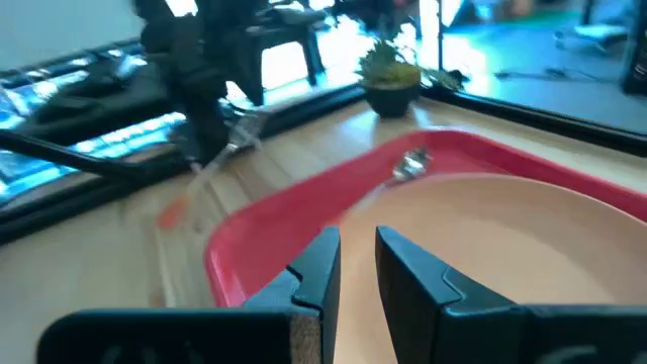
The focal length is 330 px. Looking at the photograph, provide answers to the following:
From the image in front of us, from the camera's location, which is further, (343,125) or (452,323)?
(343,125)

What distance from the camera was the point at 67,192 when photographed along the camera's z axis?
0.507 meters

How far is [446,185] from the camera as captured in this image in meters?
0.326

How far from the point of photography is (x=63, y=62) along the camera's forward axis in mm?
2406

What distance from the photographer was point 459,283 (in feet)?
0.218

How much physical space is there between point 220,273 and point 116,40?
293.1 cm

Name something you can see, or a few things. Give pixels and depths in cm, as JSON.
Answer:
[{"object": "plate", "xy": [485, 252], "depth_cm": 28.5}]

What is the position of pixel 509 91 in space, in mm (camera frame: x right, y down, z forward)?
(1463, -748, 2661)

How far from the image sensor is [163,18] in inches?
18.12

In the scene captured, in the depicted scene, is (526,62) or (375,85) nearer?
(375,85)

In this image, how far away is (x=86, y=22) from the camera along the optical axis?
2369 millimetres

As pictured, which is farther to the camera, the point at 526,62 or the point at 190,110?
the point at 526,62

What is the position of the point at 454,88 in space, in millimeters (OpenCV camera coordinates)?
(221, -168, 580)

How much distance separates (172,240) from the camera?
1.286ft

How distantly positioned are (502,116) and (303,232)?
1.157 ft

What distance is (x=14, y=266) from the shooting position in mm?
406

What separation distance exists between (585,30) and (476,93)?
356.3cm

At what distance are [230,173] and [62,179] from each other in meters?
0.310
